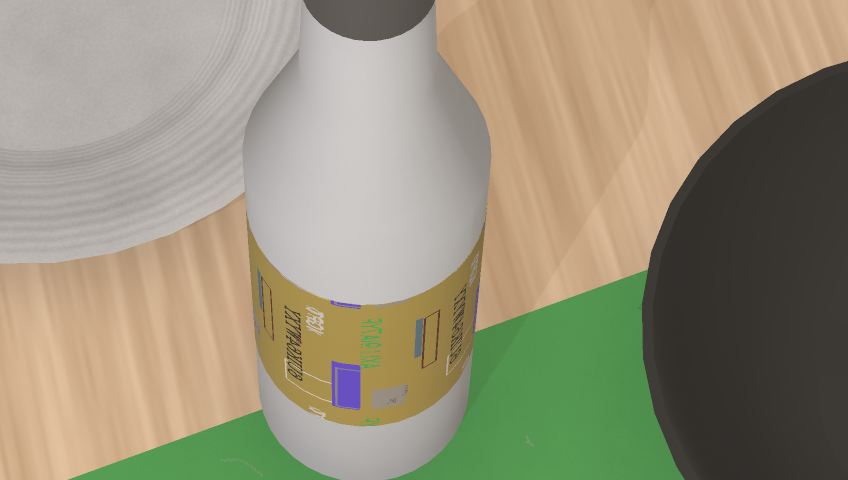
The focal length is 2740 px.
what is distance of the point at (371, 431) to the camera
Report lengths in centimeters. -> The point at (371, 431) sits about 73.7 cm away.
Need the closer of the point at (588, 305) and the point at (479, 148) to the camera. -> Closer: the point at (479, 148)
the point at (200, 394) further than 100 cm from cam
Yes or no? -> no
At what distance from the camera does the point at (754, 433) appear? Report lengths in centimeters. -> Approximately 76.7 cm.
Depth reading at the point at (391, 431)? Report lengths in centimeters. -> About 73.9 cm from the camera.
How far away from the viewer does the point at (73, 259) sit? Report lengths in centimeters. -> Around 78.2 cm.
